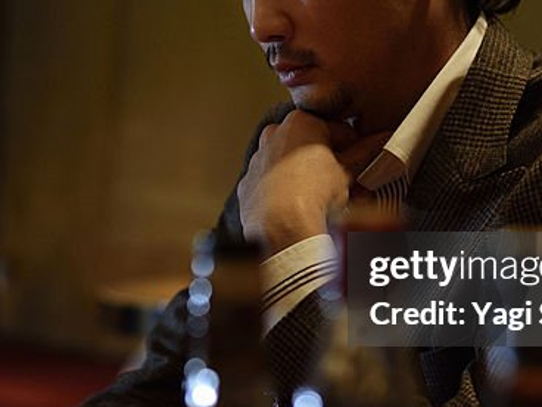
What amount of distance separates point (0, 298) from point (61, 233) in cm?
44

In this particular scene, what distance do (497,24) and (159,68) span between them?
3515 millimetres

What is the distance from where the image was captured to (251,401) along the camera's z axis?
67 cm

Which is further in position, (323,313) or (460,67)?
(460,67)

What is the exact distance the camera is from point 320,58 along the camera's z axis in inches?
60.2

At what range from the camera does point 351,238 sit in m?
0.74

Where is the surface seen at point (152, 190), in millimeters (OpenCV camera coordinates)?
(-382, -40, 5044)

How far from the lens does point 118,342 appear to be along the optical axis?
5.07 metres

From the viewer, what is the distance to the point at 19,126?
5552 mm

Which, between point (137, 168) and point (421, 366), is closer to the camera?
point (421, 366)

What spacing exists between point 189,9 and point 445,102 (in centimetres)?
347

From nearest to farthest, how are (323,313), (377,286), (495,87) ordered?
1. (377,286)
2. (323,313)
3. (495,87)

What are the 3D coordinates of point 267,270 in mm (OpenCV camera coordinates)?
(-3, 54, 1274)

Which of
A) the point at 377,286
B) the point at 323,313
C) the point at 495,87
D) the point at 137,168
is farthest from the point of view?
the point at 137,168

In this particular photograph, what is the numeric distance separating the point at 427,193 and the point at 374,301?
61 centimetres

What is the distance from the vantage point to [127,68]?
5.15 m

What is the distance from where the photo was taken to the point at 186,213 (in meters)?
4.97

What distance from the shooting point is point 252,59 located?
15.5 ft

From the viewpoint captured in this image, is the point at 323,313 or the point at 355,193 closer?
the point at 323,313

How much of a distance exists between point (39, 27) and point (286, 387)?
435 cm

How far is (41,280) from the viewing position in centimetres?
543

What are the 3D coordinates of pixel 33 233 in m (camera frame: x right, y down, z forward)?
(-0.83, 0.11, 5.48)

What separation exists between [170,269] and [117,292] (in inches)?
42.6
